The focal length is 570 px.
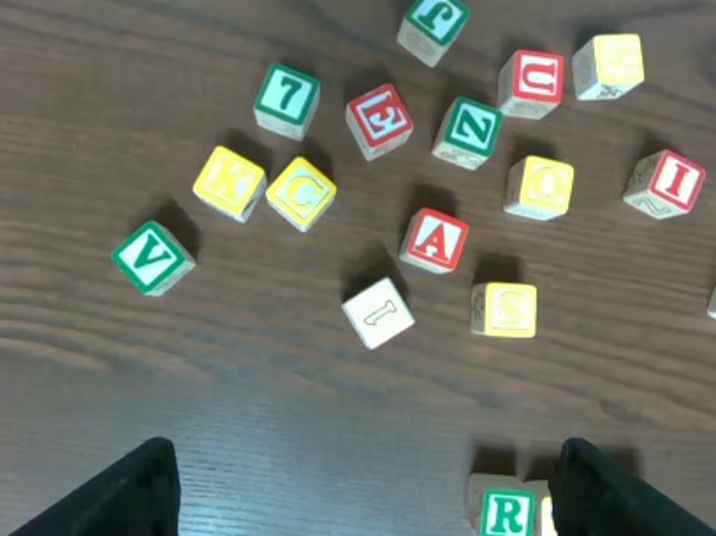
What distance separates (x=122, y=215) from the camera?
34.0 centimetres

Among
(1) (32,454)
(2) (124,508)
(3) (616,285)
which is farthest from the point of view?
(3) (616,285)

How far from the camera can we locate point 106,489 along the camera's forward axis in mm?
74

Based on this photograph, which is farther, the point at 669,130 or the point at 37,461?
the point at 669,130

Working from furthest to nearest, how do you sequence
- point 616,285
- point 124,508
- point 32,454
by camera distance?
point 616,285
point 32,454
point 124,508

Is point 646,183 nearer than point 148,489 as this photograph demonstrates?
No

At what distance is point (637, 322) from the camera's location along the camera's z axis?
0.364 m

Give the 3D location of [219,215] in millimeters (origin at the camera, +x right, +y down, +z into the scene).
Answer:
(-84, -32, 345)

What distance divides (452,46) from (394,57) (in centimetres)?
3.9

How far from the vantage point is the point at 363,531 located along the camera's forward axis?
0.340 m

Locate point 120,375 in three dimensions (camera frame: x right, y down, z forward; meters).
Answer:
(-0.139, 0.063, 0.334)

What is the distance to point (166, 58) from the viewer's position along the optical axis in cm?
34.9

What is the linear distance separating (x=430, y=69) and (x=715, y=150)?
19.9 centimetres

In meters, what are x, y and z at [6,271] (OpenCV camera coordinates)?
(-0.205, 0.002, 0.332)

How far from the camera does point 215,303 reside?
1.120 feet

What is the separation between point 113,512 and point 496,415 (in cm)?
30.9

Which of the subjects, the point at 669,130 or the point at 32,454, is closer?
the point at 32,454

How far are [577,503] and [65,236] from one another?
329 millimetres

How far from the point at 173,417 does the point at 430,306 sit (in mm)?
166

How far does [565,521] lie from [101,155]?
33.1 cm

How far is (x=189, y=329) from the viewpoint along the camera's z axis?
339mm

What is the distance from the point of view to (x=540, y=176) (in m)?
0.333

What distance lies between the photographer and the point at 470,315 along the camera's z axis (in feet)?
1.161
